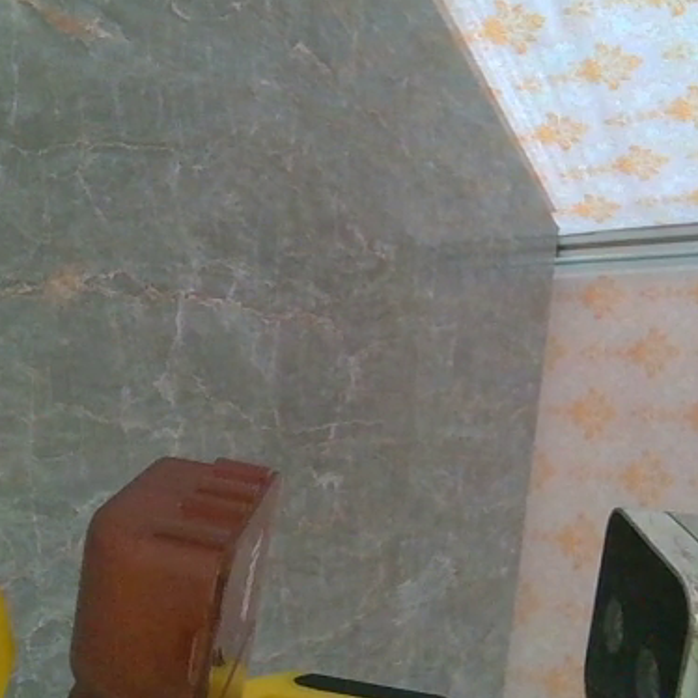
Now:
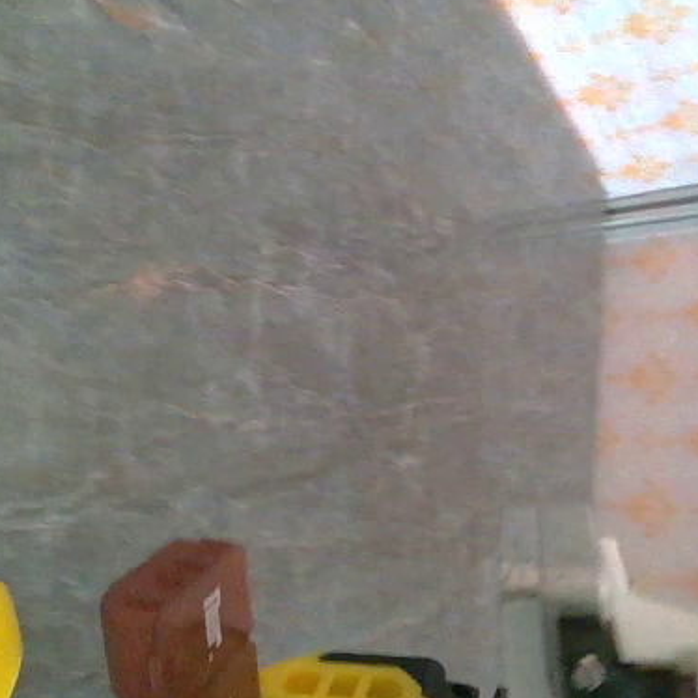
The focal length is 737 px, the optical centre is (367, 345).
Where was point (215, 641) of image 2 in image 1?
moved
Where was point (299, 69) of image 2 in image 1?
[243, 87]
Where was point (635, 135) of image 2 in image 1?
[587, 175]
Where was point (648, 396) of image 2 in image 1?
[585, 430]
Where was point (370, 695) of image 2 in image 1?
moved
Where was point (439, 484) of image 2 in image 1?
[361, 504]
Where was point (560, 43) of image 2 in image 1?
[517, 81]
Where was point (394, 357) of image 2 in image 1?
[322, 375]
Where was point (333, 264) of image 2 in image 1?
[264, 279]
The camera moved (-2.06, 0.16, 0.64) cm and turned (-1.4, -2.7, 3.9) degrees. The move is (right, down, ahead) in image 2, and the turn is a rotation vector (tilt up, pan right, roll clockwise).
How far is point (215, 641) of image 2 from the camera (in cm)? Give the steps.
Match in image 1: it moved, so can't triangulate
Depth by eye ≈ 18.0 cm
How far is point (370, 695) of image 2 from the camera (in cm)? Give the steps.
Match in image 1: it moved, so can't triangulate
Depth by eye ≈ 20.9 cm
